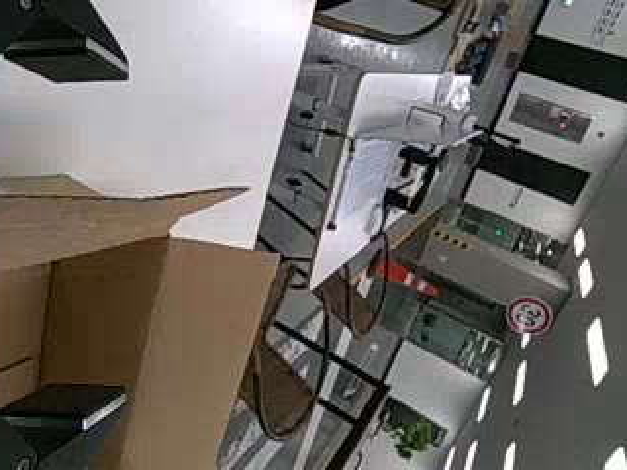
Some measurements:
- Camera distance of pixel (453, 388)?
A) 22.9 ft
B) 33.8 ft
C) 50.1 ft
- B
- distance camera pixel (430, 392)
A) 34.5 ft
B) 7.8 ft
C) 3.7 ft
D) 16.5 ft
- A
- What depth would a depth sensor at the camera report for pixel (428, 333)?
A) 70.0 ft
B) 17.1 ft
C) 141.4 ft
D) 34.6 ft
- D
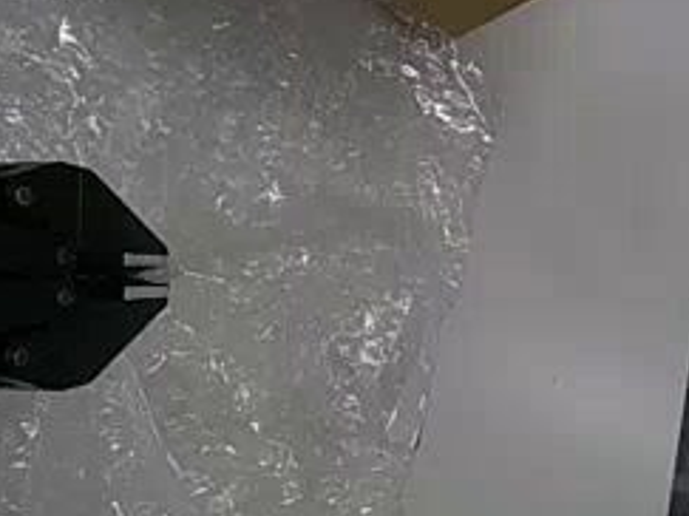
- Camera distance of pixel (472, 361)?
A) 1.0 ft
B) 0.5 ft
- A
- distance camera pixel (514, 299)
A) 2.1 ft
B) 4.1 ft
C) 1.0 ft
- C
- What depth would a depth sensor at the camera report for pixel (398, 202)?
A) 3.6 ft
B) 0.9 ft
C) 7.3 ft
D) 1.8 ft
- B
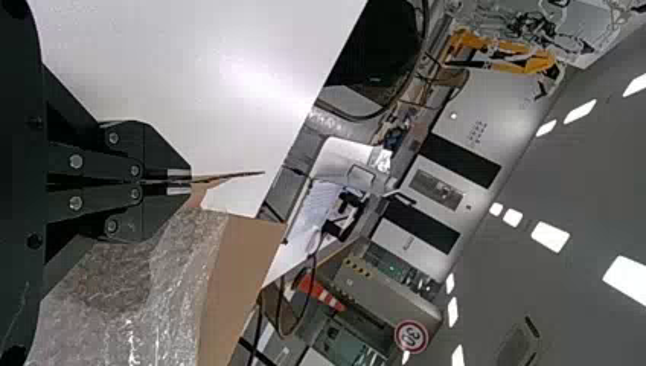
- Camera distance of pixel (279, 331)?
A) 6.3 ft
B) 4.2 ft
C) 9.5 ft
- A
- distance camera pixel (581, 304)
A) 38.1 ft
B) 19.6 ft
C) 10.1 ft
- C
- What depth would a depth sensor at the camera report for pixel (198, 163)?
A) 1.3 ft
B) 1.9 ft
C) 0.9 ft
- A
